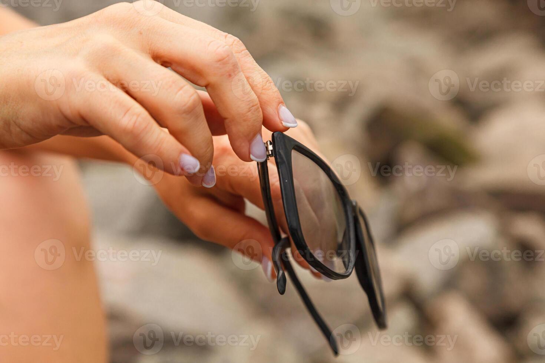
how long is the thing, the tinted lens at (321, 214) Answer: Best guess, 5.8 cm.
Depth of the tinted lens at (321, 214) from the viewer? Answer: It's roughly 29.8 cm from the lens.
